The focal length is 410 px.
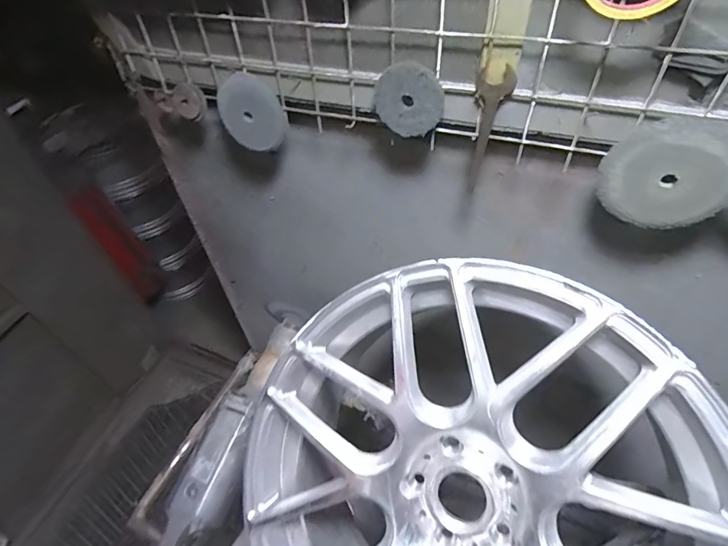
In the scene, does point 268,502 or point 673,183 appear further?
point 268,502

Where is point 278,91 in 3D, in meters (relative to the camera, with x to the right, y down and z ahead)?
(-0.116, -0.246, 0.559)

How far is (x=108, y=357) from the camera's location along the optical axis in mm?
1414

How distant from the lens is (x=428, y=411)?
1.515ft

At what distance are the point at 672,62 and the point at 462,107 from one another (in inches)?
7.78

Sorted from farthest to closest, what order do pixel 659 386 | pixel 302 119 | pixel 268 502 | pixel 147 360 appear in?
pixel 147 360
pixel 302 119
pixel 268 502
pixel 659 386

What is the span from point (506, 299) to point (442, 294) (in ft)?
0.250

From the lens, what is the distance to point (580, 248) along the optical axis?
0.604 meters

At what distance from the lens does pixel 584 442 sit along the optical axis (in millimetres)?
403

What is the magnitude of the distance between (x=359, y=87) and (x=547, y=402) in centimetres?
57.7

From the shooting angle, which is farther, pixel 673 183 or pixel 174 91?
pixel 174 91

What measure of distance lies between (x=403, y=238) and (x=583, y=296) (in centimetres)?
34.8

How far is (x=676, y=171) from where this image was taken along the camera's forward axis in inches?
16.70

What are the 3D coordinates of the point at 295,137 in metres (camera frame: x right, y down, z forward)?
(-0.103, -0.204, 0.619)

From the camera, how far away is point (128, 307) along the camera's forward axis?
1482mm

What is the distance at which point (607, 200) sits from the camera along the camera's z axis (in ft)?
1.558

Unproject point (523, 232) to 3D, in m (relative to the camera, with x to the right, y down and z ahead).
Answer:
(0.237, -0.061, 0.613)

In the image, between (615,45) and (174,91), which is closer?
(615,45)

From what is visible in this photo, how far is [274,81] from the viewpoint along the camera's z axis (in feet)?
1.816

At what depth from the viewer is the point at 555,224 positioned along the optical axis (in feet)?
1.934

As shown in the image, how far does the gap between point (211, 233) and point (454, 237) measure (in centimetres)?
53.4

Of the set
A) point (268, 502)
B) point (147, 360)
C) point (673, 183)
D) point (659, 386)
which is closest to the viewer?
point (659, 386)

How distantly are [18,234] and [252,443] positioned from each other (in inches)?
37.09
